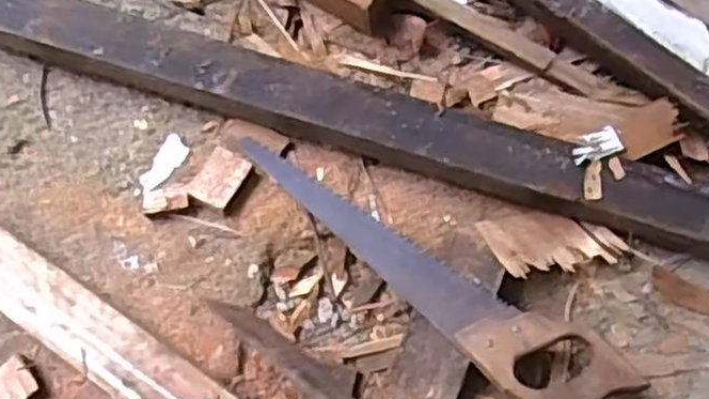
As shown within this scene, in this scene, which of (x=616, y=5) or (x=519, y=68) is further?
(x=519, y=68)

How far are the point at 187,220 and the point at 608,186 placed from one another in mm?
405

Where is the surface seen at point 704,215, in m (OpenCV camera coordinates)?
(0.315, 0.014, 0.686)

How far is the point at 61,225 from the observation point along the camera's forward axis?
0.799 m

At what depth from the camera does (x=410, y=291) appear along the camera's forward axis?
2.270 ft

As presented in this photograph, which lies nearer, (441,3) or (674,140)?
(674,140)

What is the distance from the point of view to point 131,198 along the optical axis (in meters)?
0.801

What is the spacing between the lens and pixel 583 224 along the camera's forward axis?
29.01 inches

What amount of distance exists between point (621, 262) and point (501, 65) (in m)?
0.239

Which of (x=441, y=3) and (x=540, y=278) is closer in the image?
(x=540, y=278)

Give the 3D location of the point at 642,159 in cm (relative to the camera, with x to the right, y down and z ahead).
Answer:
(26.9, -3.7, 71.7)

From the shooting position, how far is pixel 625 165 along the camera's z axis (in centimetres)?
71.1

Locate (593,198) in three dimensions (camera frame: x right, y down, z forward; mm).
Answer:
(218, -1, 704)

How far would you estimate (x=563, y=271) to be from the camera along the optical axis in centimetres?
71.3

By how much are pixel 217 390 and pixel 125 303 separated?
0.448 ft

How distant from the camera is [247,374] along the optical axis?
751 millimetres

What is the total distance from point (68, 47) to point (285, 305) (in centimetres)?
32.6

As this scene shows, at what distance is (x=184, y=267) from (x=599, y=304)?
1.307ft

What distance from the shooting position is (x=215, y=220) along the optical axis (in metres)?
0.784

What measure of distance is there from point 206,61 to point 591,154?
376mm

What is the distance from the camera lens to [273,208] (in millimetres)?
780
